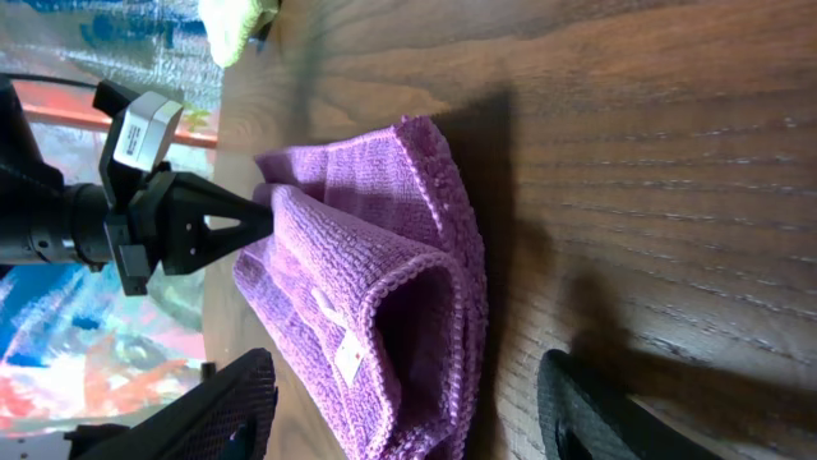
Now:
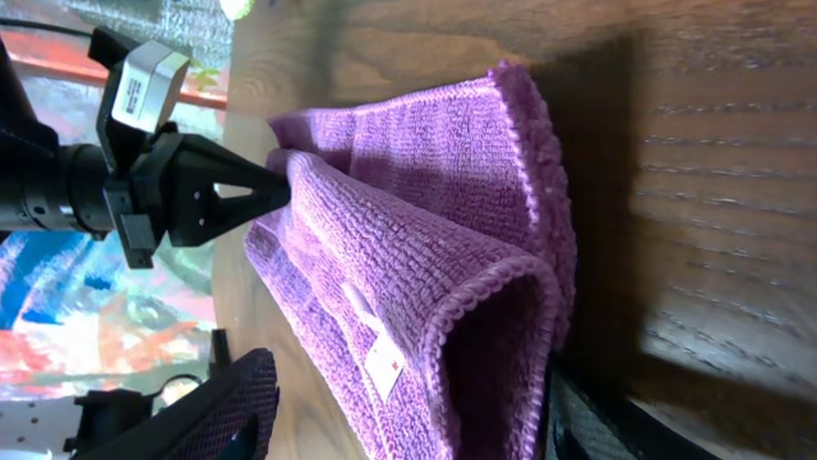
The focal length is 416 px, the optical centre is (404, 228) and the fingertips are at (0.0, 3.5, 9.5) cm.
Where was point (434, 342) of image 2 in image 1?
[367, 315]
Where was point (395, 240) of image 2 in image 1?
[347, 247]
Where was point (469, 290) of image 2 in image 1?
[392, 276]
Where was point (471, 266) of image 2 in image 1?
[398, 261]
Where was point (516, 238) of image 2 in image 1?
[439, 242]
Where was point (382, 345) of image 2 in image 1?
[348, 341]
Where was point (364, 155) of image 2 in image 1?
[335, 185]
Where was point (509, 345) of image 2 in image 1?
[437, 324]
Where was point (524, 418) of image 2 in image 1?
[450, 380]
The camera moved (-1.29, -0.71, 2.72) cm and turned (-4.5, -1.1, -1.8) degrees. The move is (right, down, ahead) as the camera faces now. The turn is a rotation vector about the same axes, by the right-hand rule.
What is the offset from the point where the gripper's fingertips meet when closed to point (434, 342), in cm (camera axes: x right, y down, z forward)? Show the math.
In image 1: (367, 315)
Lens distortion: small
Without the rotation = (367, 315) rotated by (4.5, 1.1, 1.8) degrees = (373, 280)
Parallax in y = 280 - 342 = -62 px
Pixels from centre = 280 - 228 = 52 px
Depth = (focal length × move down - pixels from centre × move ahead) / parallax = (416 × (-0.71) - 52 × 2.72) / (-62) = (-295.36 - 141.44) / (-62) = -436.8 / (-62) = 7.0 cm
Right of the camera = (x - centre x) × depth / focal length = (434 - 404) × 7.0 / 416 = 0.5 cm
Down from the camera = (y - centre y) × depth / focal length = (342 - 228) × 7.0 / 416 = 1.9 cm
Offset = (right, down, depth) - fingertips = (0.5, 1.9, 7.0) - (0.0, 3.5, 9.5) = (0.5, -1.6, -2.5) cm
Between the fingers? no
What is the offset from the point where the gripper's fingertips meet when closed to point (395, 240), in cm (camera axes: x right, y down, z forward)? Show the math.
In image 1: (347, 247)
Lens distortion: small
Without the rotation = (347, 247) rotated by (4.5, 1.1, 1.8) degrees = (355, 213)
Parallax in x = 355 - 395 = -40 px
Pixels from centre = 355 - 404 = -49 px
Depth = (focal length × move right - pixels from centre × move ahead) / parallax = (416 × (-1.29) - (-49) × 2.72) / (-40) = (-536.64 - (-133.28)) / (-40) = -403.36 / (-40) = 10.1 cm
Right of the camera = (x - centre x) × depth / focal length = (395 - 404) × 10.1 / 416 = -0.2 cm
Down from the camera = (y - centre y) × depth / focal length = (240 - 228) × 10.1 / 416 = 0.3 cm
Offset = (right, down, depth) - fingertips = (-0.2, 0.3, 10.1) - (0.0, 3.5, 9.5) = (-0.2, -3.2, 0.6) cm
Between the fingers? no
